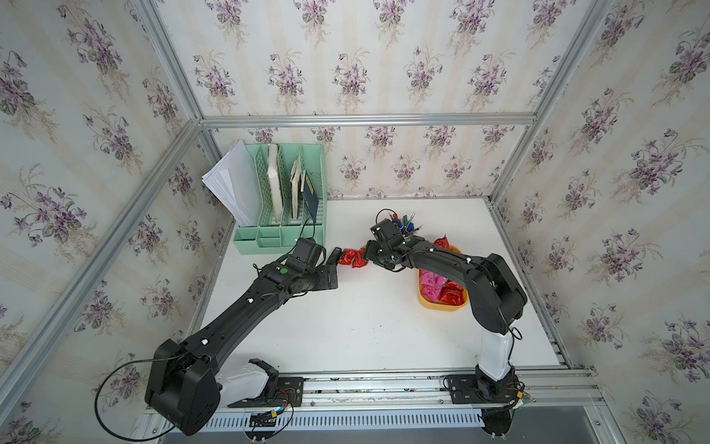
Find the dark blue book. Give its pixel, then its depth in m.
(309, 194), 1.127 m
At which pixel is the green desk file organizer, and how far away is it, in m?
(291, 182), 0.999 m
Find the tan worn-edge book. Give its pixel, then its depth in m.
(294, 179), 1.004 m
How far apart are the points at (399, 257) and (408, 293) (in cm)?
29.7
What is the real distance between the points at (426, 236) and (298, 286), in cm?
66.3
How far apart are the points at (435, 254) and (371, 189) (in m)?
0.68
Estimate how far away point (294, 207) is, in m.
1.11
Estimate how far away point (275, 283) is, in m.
0.54
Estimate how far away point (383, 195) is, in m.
1.28
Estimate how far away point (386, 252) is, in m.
0.78
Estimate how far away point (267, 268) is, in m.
0.57
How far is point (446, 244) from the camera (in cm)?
97.3
